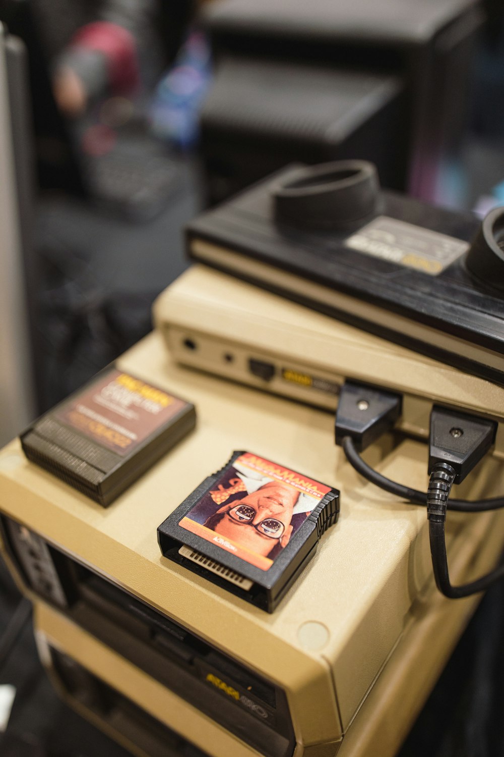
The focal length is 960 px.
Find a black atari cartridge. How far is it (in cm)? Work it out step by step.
Pixel: (251, 528)
Endpoints: (162, 552), (338, 503)
Apparent size = sqrt((338 - 162)^2 + (552 - 503)^2) = 183 px
True size ≈ 8.0 cm
Distance from the camera = focal length * true size / apparent size = 960 * 8.0 / 183 = 42.0 cm
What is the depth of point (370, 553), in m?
0.42
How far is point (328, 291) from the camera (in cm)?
49.6
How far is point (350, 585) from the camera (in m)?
0.41
